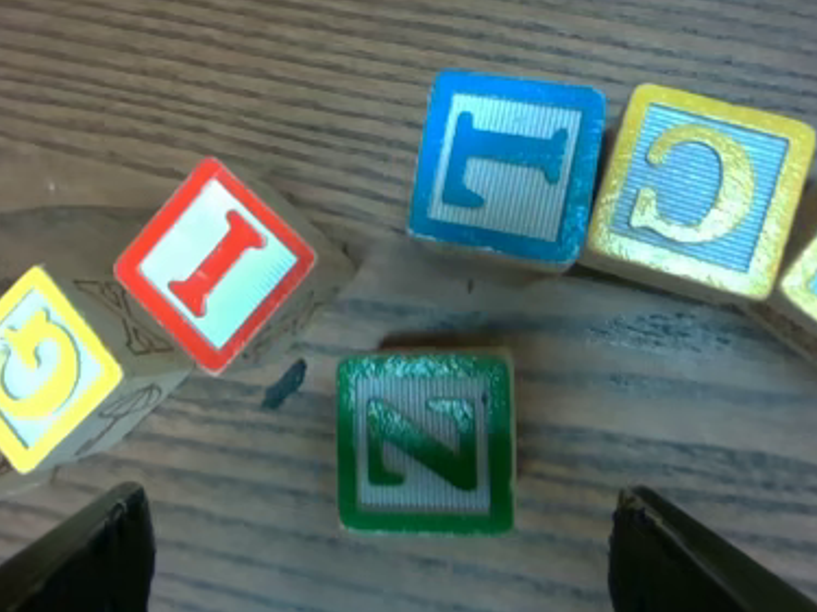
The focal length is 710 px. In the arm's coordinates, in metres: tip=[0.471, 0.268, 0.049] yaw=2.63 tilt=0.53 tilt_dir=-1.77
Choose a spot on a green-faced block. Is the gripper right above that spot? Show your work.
Green-faced block: at (423, 434)
Going straight down, the gripper lands at: (401, 482)
Gap right in the picture ≈ 0.003 m
Gap up in the picture ≈ 0.009 m
Picture right, in the arm's axes = (cos(yaw), sin(yaw)) = (cos(2.63), sin(2.63)) = (-0.872, 0.490)
Picture up, in the arm's axes = (-sin(yaw), cos(yaw)) = (-0.490, -0.872)
Move = gap right × picture right + gap up × picture up = 0.003 × (-0.872, 0.490) + 0.009 × (-0.490, -0.872) = (-0.007, -0.006) m
Target = tip + move = (0.471, 0.268) + (-0.007, -0.006) = (0.464, 0.262) m
Length of the move = √((-0.007)² + (-0.006)²) = 0.009 m
Lined up (within 0.02 m)? 0.009 < 0.02, so yes
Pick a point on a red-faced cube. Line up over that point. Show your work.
Red-faced cube: at (232, 266)
Going straight down, the gripper lands at: (401, 482)
Gap right in the picture ≈ -0.031 m
Gap up in the picture ≈ 0.037 m
Picture right, in the arm's axes = (cos(yaw), sin(yaw)) = (cos(2.63), sin(2.63)) = (-0.872, 0.490)
Picture up, in the arm's axes = (-sin(yaw), cos(yaw)) = (-0.490, -0.872)
Move = gap right × picture right + gap up × picture up = -0.031 × (-0.872, 0.490) + 0.037 × (-0.490, -0.872) = (0.009, -0.047) m
Target = tip + move = (0.471, 0.268) + (0.009, -0.047) = (0.480, 0.221) m
Length of the move = √(0.009² + (-0.047)²) = 0.048 m
Lined up to begin with (within 0.02 m)? 0.048 ≥ 0.02, so no
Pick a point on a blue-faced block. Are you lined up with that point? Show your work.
Blue-faced block: at (510, 138)
Going straight down, the gripper lands at: (401, 482)
Gap right in the picture ≈ 0.018 m
Gap up in the picture ≈ 0.058 m
Picture right, in the arm's axes = (cos(yaw), sin(yaw)) = (cos(2.63), sin(2.63)) = (-0.872, 0.490)
Picture up, in the arm's axes = (-sin(yaw), cos(yaw)) = (-0.490, -0.872)
Move = gap right × picture right + gap up × picture up = 0.018 × (-0.872, 0.490) + 0.058 × (-0.490, -0.872) = (-0.044, -0.042) m
Target = tip + move = (0.471, 0.268) + (-0.044, -0.042) = (0.427, 0.226) m
Length of the move = √((-0.044)² + (-0.042)²) = 0.061 m
Lined up (within 0.02 m)? 0.061 ≥ 0.02, so no
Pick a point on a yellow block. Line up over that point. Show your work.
Yellow block: at (711, 157)
Going straight down, the gripper lands at: (401, 482)
Gap right in the picture ≈ 0.049 m
Gap up in the picture ≈ 0.054 m
Picture right, in the arm's axes = (cos(yaw), sin(yaw)) = (cos(2.63), sin(2.63)) = (-0.872, 0.490)
Picture up, in the arm's axes = (-sin(yaw), cos(yaw)) = (-0.490, -0.872)
Move = gap right × picture right + gap up × picture up = 0.049 × (-0.872, 0.490) + 0.054 × (-0.490, -0.872) = (-0.069, -0.023) m
Target = tip + move = (0.471, 0.268) + (-0.069, -0.023) = (0.402, 0.245) m
Length of the move = √((-0.069)² + (-0.023)²) = 0.073 m
Lined up to begin with (within 0.02 m)? 0.073 ≥ 0.02, so no
